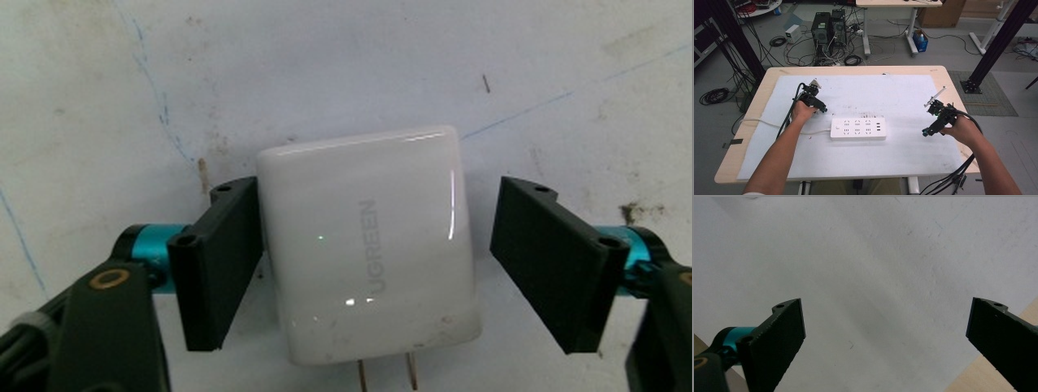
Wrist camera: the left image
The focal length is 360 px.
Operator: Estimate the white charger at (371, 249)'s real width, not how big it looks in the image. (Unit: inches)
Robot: 1.9
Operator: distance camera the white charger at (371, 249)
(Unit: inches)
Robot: 3.4
